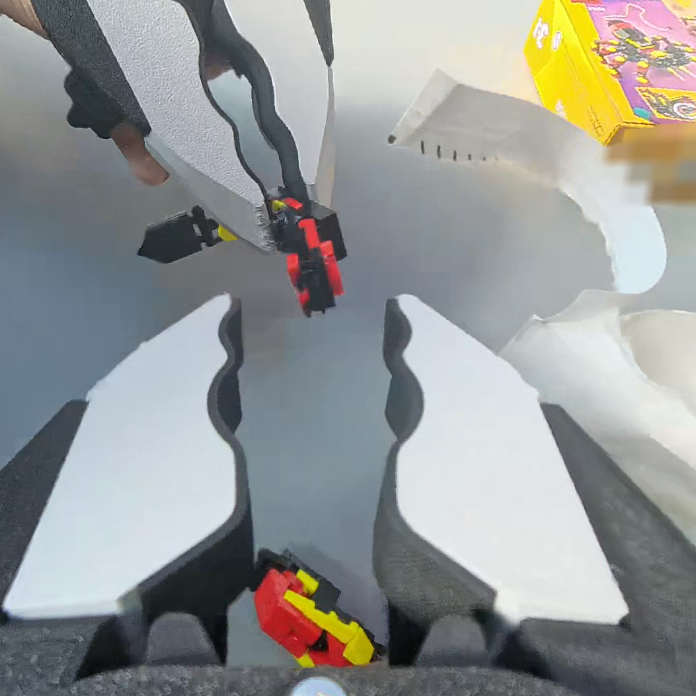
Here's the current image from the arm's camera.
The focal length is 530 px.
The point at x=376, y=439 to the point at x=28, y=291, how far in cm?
17.0 centimetres.
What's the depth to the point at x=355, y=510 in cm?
21.0 centimetres.
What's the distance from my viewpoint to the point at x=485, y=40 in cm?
38.5 centimetres.
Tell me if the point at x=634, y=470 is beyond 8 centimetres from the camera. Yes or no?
Yes.
